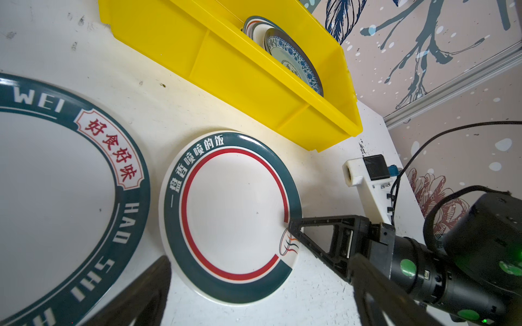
| the yellow bin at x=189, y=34 relative to gripper | 0.073 meters left, 0.111 meters up and 0.173 meters forward |
| claw tip to the lettered plate at x=229, y=196 distance | 0.130 meters |
